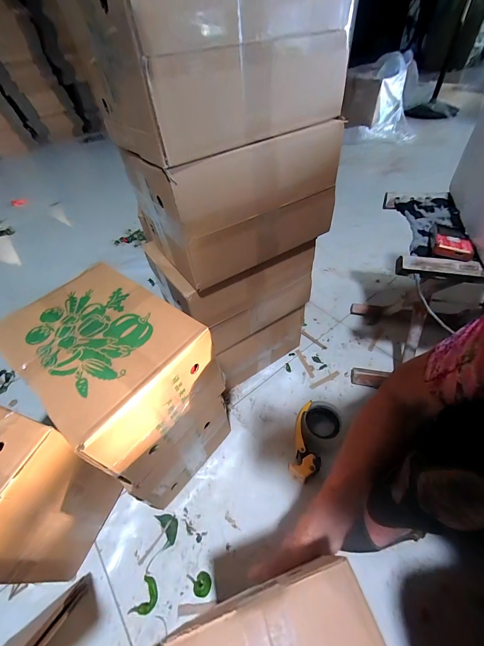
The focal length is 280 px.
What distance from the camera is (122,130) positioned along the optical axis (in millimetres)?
374

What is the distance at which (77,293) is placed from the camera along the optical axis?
1.607 feet

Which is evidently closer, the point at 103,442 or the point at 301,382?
the point at 103,442

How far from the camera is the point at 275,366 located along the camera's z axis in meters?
0.793

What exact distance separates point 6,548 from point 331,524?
43.4cm

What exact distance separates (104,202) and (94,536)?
5.054 feet

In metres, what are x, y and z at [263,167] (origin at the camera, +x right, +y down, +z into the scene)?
(0.031, -0.222, 0.402)

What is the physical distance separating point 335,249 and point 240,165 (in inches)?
43.18

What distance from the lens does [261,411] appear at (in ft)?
2.292

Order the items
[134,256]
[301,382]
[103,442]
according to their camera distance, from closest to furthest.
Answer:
[103,442] → [301,382] → [134,256]

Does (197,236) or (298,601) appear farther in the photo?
(197,236)

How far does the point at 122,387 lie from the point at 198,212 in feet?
0.811

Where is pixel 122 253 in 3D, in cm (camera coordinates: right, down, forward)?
(-54.5, -31.6, 127.8)

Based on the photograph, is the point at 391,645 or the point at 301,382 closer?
the point at 391,645

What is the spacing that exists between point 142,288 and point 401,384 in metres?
0.417

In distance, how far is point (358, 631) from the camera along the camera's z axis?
24.5 cm

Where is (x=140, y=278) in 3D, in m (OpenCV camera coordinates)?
(-0.411, -0.180, 1.140)

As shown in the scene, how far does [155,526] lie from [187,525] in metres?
0.066

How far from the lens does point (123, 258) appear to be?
49.56 inches

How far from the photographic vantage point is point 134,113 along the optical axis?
0.318 meters

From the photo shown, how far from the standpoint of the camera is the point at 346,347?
82.8cm

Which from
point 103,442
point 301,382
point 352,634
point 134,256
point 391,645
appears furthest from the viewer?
point 134,256

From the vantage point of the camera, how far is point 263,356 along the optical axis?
0.767m
